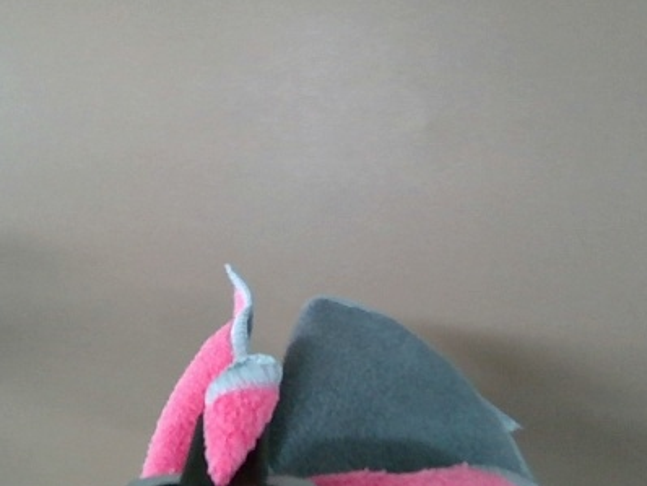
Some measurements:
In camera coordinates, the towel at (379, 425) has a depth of 16.6 cm.
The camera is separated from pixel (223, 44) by 51.0 cm.
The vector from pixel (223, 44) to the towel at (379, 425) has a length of 41.6 cm.
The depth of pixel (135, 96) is 53.1 cm.
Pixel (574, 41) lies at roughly 45.1 cm from the camera.
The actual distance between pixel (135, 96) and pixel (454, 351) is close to 33.7 cm.
